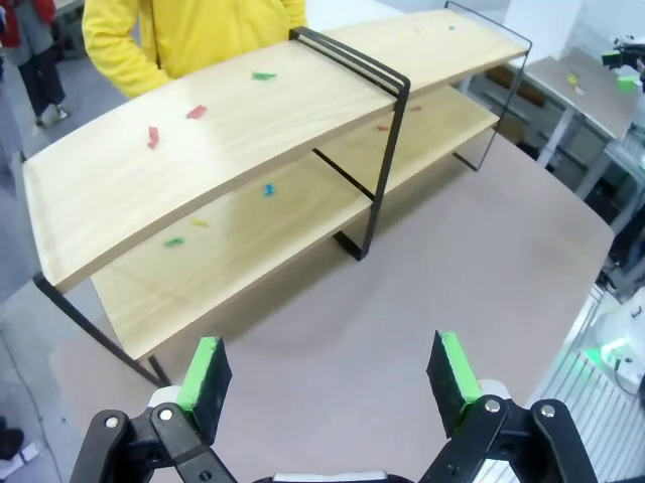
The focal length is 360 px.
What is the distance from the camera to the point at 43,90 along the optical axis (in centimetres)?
207.7

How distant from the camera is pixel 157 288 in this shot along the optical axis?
0.432 meters

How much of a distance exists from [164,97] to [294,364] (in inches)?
16.76

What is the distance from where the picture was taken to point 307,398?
20.75 inches

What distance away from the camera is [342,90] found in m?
0.387

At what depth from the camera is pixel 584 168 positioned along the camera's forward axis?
97.37 inches

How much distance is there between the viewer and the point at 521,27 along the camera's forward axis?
1758mm

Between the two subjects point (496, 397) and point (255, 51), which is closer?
point (496, 397)

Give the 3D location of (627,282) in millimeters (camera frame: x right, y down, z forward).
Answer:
(1694, 140, 1582)

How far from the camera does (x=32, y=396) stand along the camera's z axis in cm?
119.4

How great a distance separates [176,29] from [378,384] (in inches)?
30.15

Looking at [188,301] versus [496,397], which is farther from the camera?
[188,301]

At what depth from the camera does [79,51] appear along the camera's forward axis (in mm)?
2942

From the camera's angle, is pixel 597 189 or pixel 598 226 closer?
pixel 598 226

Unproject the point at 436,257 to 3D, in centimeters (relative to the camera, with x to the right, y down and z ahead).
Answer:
(20.9, -0.1, 69.0)

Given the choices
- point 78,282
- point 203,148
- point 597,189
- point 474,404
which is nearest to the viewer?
point 474,404

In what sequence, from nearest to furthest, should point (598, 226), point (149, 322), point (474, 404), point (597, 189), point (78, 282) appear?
point (474, 404), point (78, 282), point (149, 322), point (598, 226), point (597, 189)

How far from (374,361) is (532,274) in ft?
1.303

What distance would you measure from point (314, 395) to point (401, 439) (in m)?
0.150

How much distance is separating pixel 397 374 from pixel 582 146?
3241 mm

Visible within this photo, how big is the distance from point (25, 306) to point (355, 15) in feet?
7.280

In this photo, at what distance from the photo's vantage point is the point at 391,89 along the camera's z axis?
1.273 ft

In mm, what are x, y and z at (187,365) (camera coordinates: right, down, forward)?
(-228, 174, 538)
